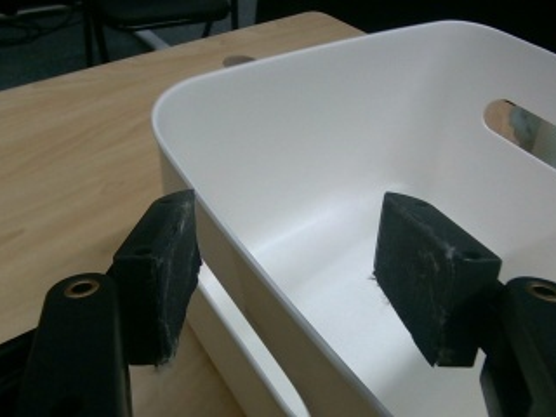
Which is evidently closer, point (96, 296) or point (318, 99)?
point (96, 296)

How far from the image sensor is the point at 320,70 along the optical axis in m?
0.23

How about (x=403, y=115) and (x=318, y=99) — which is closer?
(x=318, y=99)

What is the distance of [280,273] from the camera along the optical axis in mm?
270

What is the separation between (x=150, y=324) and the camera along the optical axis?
0.07 meters

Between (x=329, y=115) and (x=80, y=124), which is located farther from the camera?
(x=80, y=124)

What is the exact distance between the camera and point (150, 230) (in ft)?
0.26

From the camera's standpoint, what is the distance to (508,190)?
296mm

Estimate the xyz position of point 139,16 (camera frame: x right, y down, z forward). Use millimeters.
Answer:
(-368, -511, 976)

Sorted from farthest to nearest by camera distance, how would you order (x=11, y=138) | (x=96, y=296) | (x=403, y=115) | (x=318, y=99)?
(x=11, y=138)
(x=403, y=115)
(x=318, y=99)
(x=96, y=296)

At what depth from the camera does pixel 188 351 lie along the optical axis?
9.00 inches

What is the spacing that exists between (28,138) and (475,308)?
0.39 meters

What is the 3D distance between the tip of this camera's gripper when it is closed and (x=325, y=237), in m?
0.19

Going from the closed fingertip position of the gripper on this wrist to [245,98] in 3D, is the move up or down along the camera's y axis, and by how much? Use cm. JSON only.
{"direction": "up", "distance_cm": 7.0}

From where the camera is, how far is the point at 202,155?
0.21 m

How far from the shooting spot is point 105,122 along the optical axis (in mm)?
368

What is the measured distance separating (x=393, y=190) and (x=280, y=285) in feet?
0.47

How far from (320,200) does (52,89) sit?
12.49 inches

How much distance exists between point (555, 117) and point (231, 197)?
0.22 m

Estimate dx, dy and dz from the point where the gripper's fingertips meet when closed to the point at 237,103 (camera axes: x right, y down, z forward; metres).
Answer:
(-0.025, -0.067, 0.098)

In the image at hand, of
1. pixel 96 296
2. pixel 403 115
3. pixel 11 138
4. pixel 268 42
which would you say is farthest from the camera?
pixel 268 42

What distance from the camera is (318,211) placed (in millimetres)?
307

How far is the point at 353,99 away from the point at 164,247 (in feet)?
0.74

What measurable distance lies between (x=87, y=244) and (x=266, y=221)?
0.438 feet

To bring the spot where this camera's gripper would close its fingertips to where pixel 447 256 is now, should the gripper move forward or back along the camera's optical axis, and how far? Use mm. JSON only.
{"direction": "back", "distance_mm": 39}

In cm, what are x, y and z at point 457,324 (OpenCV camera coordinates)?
(3.5, 2.3, 7.6)

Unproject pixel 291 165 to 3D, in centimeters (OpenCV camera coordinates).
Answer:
(0.9, -3.0, 26.7)
